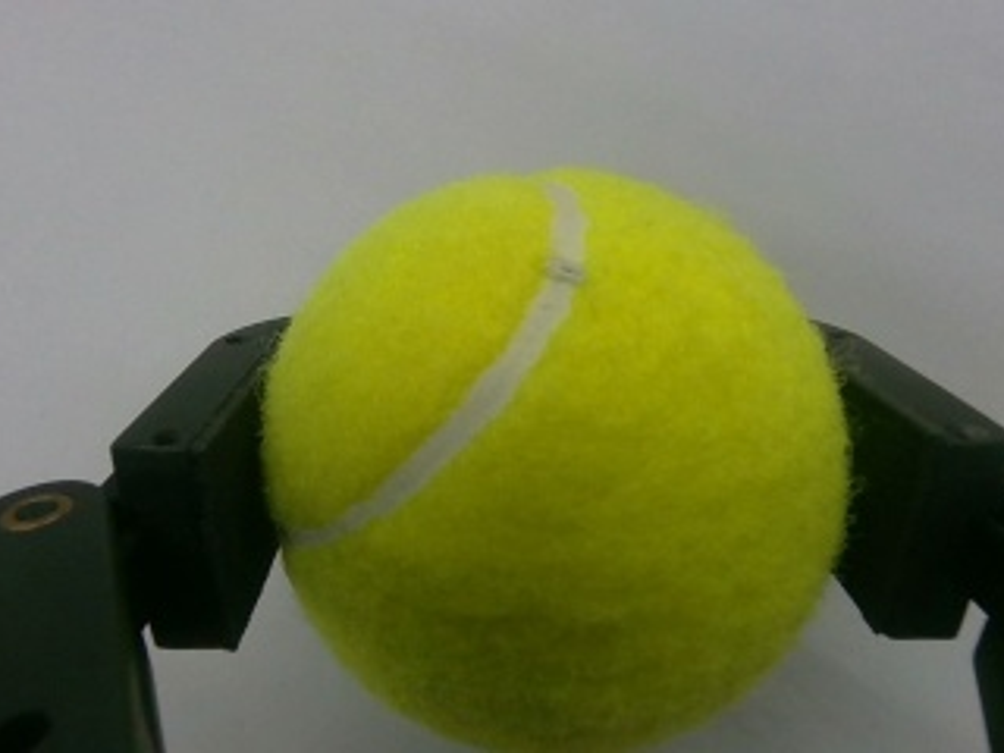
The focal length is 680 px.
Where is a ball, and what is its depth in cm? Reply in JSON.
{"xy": [553, 443], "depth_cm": 6.2}
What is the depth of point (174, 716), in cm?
13.1
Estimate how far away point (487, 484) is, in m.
0.062
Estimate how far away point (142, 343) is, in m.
0.154
